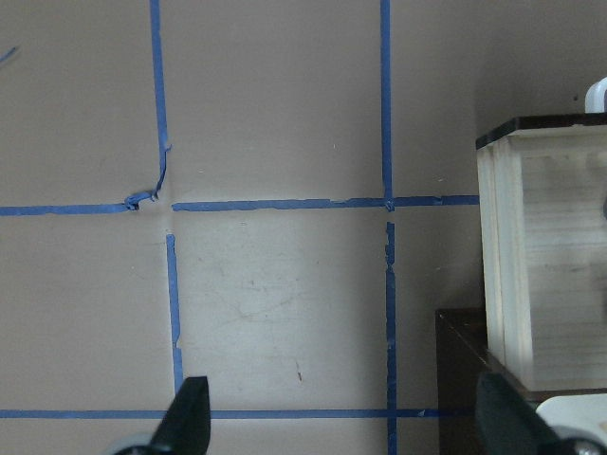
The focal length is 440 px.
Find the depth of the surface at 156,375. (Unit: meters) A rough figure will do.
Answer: Looks like 0.50 m.
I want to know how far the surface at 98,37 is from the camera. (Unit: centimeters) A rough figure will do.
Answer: I'd say 47 cm.
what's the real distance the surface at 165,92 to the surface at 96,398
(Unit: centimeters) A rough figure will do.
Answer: About 36 cm.
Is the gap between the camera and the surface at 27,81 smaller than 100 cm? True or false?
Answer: true
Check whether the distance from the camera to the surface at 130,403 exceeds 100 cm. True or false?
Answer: false
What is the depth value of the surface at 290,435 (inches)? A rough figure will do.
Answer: About 20 in.
